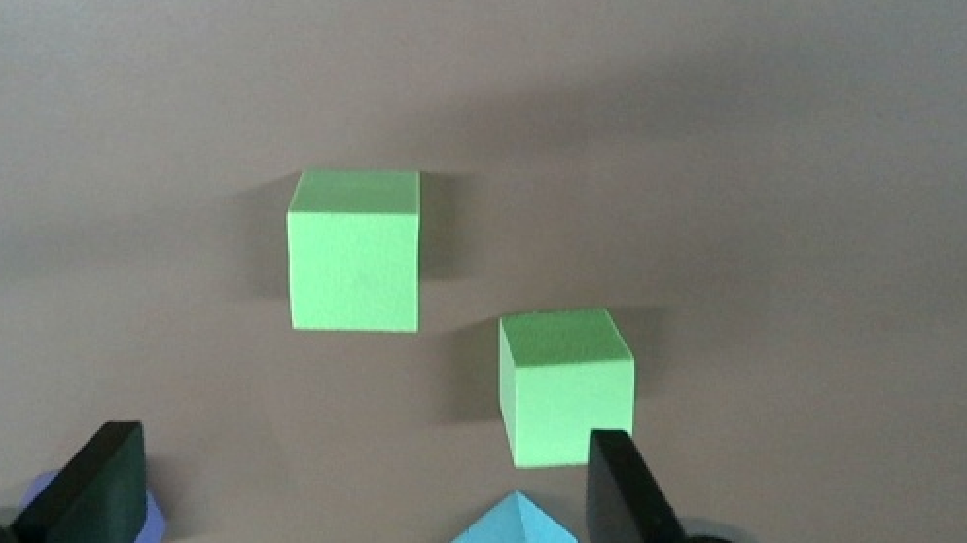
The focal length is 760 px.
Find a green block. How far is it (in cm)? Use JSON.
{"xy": [355, 220], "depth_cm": 34.1}
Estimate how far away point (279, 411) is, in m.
0.44
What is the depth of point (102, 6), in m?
0.36
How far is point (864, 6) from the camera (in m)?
0.38
